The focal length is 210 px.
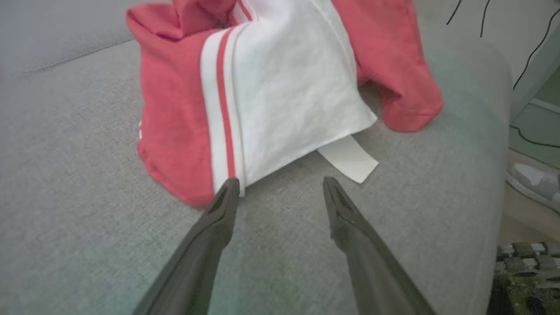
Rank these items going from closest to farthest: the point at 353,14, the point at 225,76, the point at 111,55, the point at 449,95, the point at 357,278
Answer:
1. the point at 357,278
2. the point at 225,76
3. the point at 353,14
4. the point at 449,95
5. the point at 111,55

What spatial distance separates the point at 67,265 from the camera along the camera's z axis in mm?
90

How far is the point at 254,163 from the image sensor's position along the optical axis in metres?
0.113

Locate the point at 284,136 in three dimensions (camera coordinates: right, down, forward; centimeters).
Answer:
(0.2, -1.7, 11.6)

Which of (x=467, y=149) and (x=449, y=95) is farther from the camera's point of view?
(x=449, y=95)

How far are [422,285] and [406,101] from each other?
11.7 cm

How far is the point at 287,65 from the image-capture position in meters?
0.115

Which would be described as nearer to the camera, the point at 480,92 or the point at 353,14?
the point at 353,14

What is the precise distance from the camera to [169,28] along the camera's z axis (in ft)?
0.434

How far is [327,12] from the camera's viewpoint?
13.0 cm

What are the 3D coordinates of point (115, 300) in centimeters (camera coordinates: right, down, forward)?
(-6.6, 5.3, 8.2)

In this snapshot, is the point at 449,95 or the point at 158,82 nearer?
the point at 158,82

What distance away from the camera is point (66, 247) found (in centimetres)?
9.5

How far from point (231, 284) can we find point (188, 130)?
7.9 centimetres

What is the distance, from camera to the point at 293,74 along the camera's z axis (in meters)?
0.116

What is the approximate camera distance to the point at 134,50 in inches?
9.39

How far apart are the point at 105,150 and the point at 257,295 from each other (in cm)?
13.0

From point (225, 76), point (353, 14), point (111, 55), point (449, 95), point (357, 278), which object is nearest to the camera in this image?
point (357, 278)

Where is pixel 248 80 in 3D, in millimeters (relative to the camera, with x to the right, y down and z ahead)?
(-16, -45, 111)

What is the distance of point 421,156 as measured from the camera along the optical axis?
14.7 centimetres

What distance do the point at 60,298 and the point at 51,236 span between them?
0.113 ft

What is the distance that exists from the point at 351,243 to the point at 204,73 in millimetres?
105

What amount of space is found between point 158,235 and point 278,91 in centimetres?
9.3
